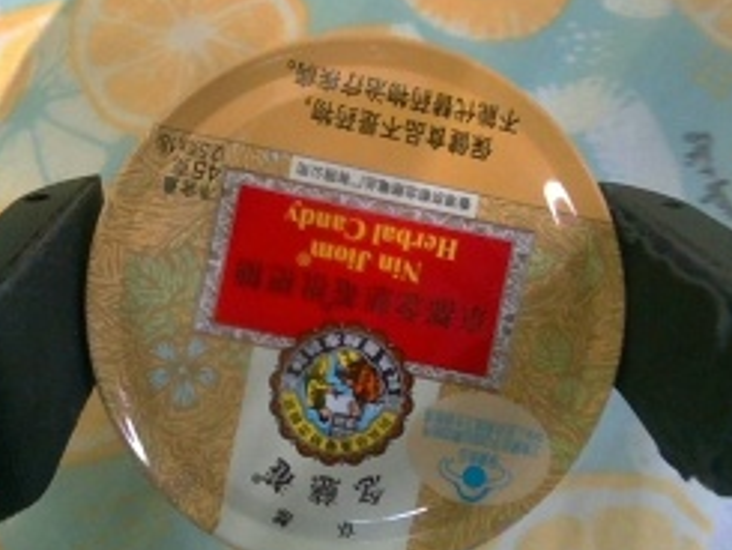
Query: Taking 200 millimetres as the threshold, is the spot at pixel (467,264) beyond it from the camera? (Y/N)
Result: N
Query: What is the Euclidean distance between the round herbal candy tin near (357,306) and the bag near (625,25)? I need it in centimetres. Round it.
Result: 11 centimetres
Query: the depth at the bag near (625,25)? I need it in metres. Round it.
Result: 0.15 metres
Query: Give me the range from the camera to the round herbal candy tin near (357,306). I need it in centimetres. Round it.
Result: 8 centimetres
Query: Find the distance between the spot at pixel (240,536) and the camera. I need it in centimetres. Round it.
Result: 7 centimetres
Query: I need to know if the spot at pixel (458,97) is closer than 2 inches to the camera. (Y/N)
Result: N
